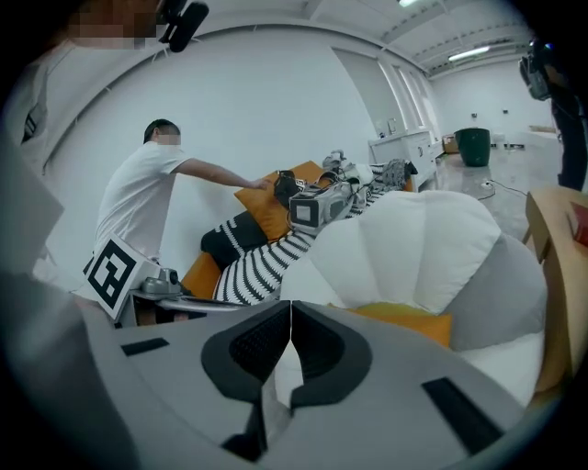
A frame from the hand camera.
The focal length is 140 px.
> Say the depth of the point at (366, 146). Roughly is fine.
1422 mm
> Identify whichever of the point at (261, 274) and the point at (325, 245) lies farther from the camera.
The point at (261, 274)
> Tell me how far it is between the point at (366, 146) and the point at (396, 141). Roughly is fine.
373 mm
